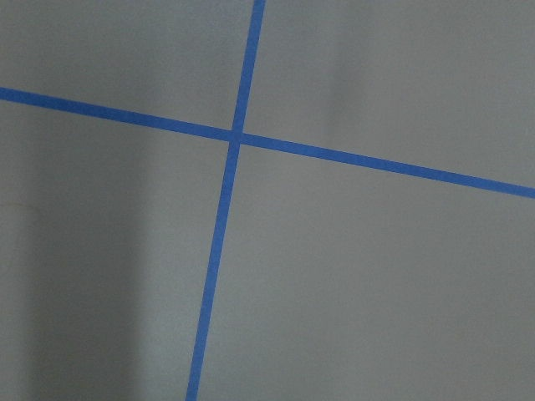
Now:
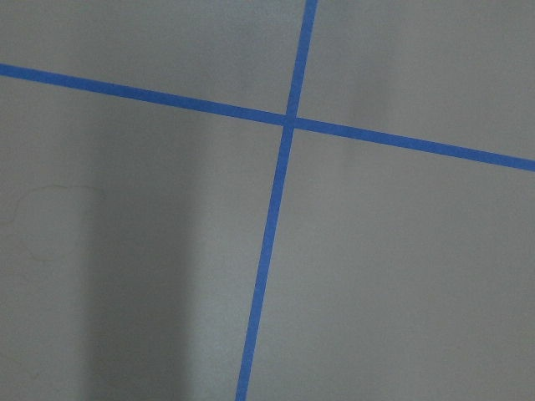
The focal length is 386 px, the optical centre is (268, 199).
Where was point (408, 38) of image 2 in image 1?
[353, 56]
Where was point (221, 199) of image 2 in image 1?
[165, 215]
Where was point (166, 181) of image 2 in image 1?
[108, 198]
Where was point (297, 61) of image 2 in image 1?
[242, 76]
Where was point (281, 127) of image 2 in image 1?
[227, 142]
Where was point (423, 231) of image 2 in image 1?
[367, 245]
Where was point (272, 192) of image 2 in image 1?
[218, 208]
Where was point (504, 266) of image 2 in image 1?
[443, 276]
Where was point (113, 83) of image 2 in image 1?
[48, 96]
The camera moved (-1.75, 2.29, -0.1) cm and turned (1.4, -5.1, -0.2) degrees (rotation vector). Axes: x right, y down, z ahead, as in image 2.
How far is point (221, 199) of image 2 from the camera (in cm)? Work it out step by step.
In image 1: (165, 215)
Lens distortion: small
With the camera's turn undone = (165, 215) rotated by (-1.4, 5.1, 0.2) degrees = (201, 224)
Parallax in y = 224 - 199 = 25 px
Pixels from centre = 224 - 199 = 25 px
Depth = (focal length * move down - pixels from centre * move ahead) / parallax = (386 * 2.29 - 25 * (-0.1)) / 25 = (883.94 - (-2.5)) / 25 = 886.44 / 25 = 35.5 cm
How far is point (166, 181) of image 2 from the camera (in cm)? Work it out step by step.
In image 1: (108, 198)
Lens distortion: small
With the camera's turn undone = (108, 198) rotated by (-1.4, 5.1, 0.2) degrees = (147, 207)
Parallax in y = 207 - 181 = 26 px
Pixels from centre = 207 - 199 = 8 px
Depth = (focal length * move down - pixels from centre * move ahead) / parallax = (386 * 2.29 - 8 * (-0.1)) / 26 = (883.94 - (-0.8)) / 26 = 884.74 / 26 = 34.0 cm
